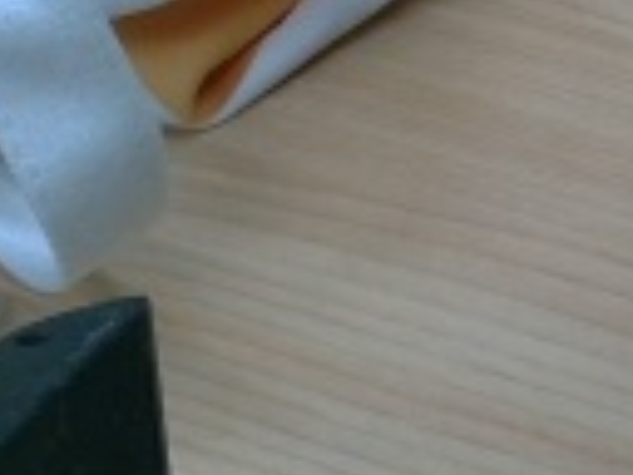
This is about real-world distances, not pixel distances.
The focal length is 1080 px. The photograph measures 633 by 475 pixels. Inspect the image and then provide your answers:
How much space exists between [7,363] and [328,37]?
0.205 metres

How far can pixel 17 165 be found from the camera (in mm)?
180

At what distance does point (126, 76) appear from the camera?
18.0 cm

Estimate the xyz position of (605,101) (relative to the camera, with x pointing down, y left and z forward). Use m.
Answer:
(-0.034, -0.073, 0.263)

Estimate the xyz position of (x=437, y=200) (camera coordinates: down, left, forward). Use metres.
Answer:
(-0.009, -0.028, 0.247)

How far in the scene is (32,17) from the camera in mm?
175

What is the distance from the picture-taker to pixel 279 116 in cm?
27.6

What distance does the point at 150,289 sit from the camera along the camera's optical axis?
24.0 centimetres

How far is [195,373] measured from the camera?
22.2 cm

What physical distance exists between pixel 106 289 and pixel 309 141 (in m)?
0.060

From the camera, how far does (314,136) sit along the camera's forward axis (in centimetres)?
26.8

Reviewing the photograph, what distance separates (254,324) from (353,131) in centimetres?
6.3

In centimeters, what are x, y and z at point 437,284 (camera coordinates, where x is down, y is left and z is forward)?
(1.0, -2.6, 22.9)

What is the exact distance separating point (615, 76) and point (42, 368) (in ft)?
0.701

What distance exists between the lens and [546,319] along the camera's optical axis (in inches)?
8.57

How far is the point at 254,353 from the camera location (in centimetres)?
22.3
